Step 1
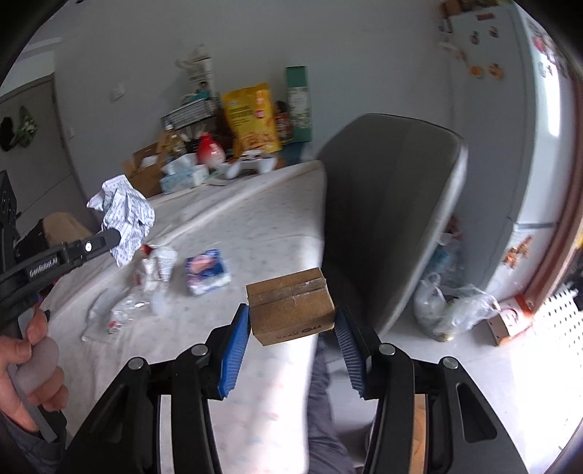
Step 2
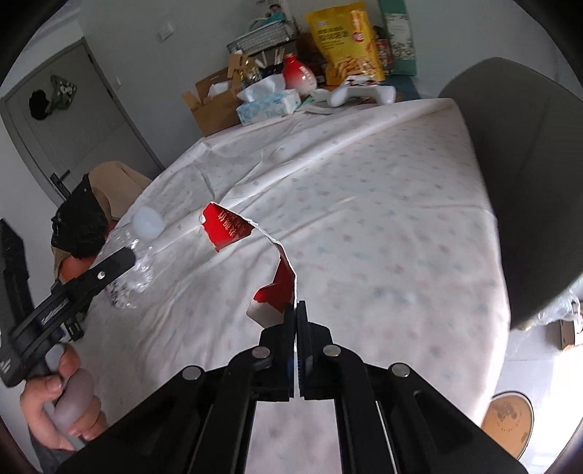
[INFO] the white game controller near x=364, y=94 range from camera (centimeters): 36.5
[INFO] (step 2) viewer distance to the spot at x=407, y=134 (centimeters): 27.7
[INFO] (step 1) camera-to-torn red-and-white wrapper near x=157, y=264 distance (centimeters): 30.6
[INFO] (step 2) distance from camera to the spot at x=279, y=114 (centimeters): 44.5
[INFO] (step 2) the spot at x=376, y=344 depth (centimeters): 13.8
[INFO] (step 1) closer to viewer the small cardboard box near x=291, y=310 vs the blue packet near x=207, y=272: small cardboard box
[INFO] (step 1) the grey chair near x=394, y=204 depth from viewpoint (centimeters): 41.2
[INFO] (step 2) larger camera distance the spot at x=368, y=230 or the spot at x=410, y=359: spot at x=368, y=230
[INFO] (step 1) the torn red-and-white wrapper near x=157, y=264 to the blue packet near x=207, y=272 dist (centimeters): 9.9
